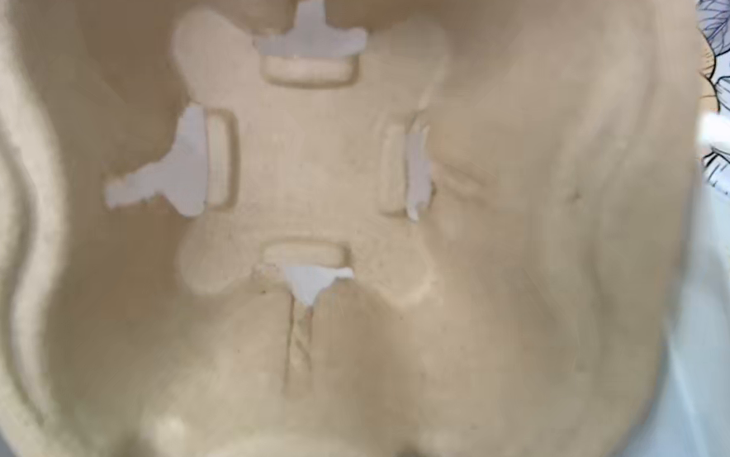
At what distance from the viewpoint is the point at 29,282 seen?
0.250 feet

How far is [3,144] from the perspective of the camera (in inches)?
2.79

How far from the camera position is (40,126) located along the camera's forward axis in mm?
73

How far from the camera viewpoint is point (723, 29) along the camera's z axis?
0.486 meters

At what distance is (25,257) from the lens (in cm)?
7.5

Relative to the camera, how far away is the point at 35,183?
7.4 centimetres
